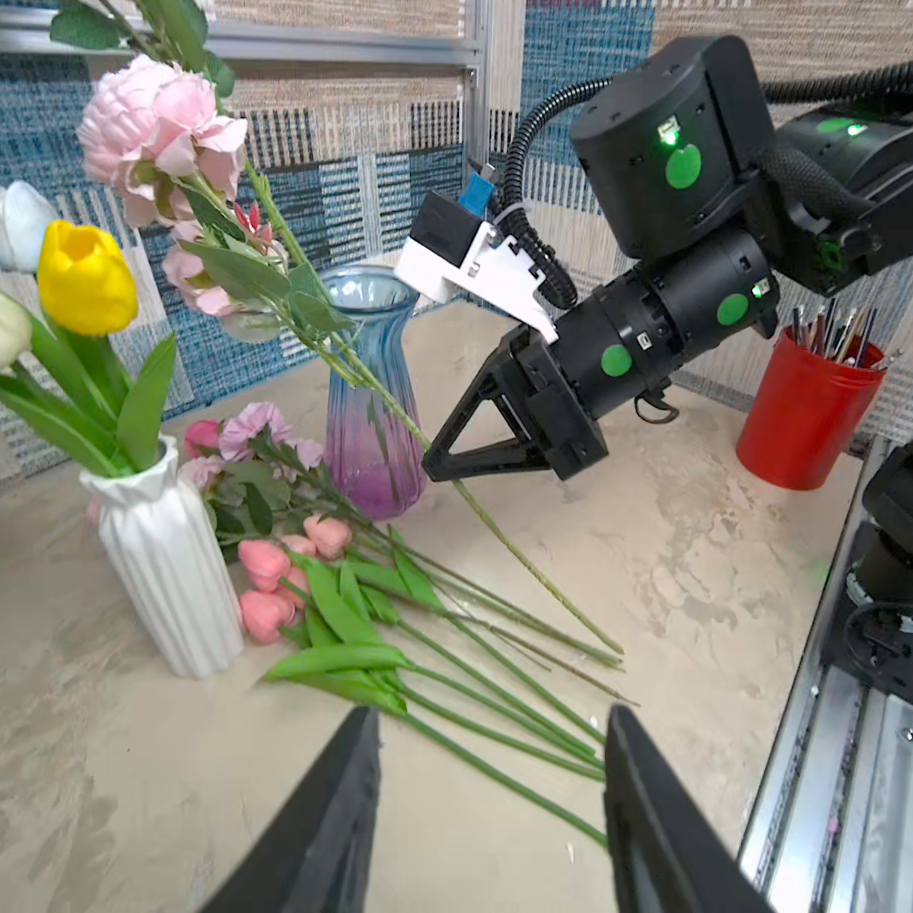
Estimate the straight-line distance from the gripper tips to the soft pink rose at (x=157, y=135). Roughly 27.2 cm.
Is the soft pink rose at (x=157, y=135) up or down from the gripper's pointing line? Up.
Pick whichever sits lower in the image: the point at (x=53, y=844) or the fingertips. The point at (x=53, y=844).
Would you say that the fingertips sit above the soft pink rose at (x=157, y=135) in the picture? No.
